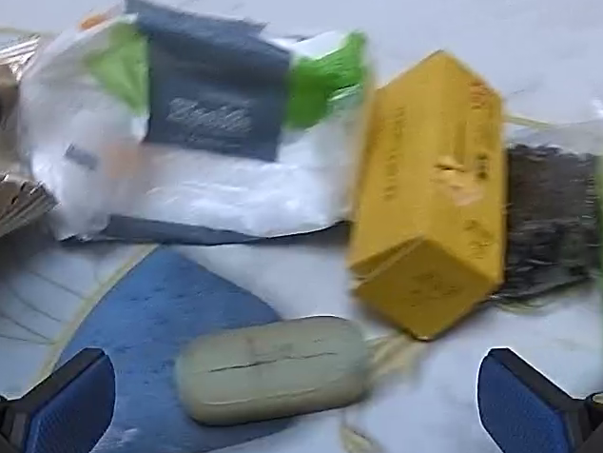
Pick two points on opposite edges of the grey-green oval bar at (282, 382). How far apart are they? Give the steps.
Real span ≈ 2.6 cm
Edges: (272, 323), (289, 417)
Span in pixels = √((289 − 272)² + (417 − 323)²) = 96 px
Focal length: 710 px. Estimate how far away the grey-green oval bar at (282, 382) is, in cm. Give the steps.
Depth = focal length × real span ÷ span in pixels = 710 × 2.6 ÷ 96 = 19.2 cm
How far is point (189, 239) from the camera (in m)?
0.22
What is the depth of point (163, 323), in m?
0.21
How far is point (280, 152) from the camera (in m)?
0.22
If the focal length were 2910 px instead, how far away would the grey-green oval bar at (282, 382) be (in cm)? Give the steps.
Depth = focal length × real span ÷ span in pixels = 2910 × 2.6 ÷ 96 = 78.8 cm
